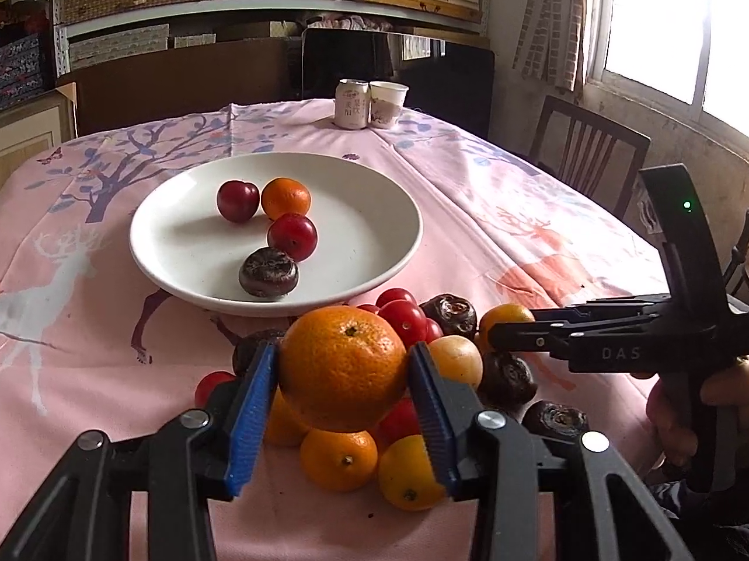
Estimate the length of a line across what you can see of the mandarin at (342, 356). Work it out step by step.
Physical size ~ 4.3 cm
Edges: (341, 433), (344, 305)
Size in pixels = sqrt((344 - 341)**2 + (433 - 305)**2) = 128 px
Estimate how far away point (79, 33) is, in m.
0.819
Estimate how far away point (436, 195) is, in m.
0.423
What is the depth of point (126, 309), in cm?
24.0
